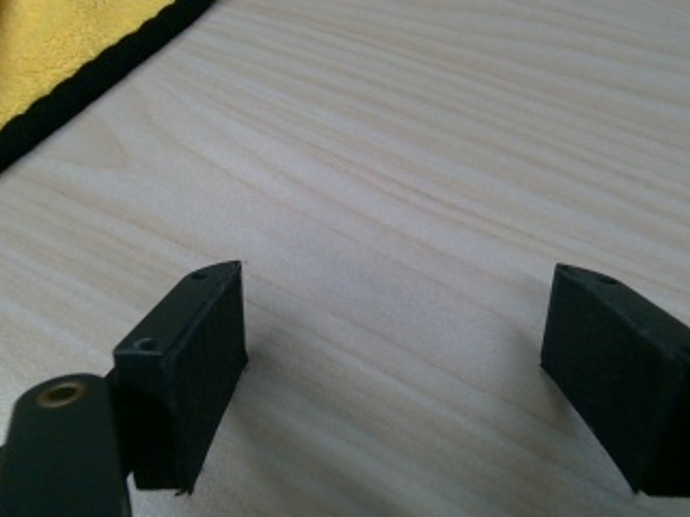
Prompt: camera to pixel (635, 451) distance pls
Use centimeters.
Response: Maybe 7 cm.

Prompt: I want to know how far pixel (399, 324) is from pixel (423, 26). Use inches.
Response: Roughly 5 in in a straight line.

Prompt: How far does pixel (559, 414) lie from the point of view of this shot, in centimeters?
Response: Close to 10 cm.

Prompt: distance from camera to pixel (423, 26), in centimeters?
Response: That's 17 cm.

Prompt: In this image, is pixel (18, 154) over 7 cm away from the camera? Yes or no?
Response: Yes.

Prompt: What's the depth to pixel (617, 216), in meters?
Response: Approximately 0.13 m.

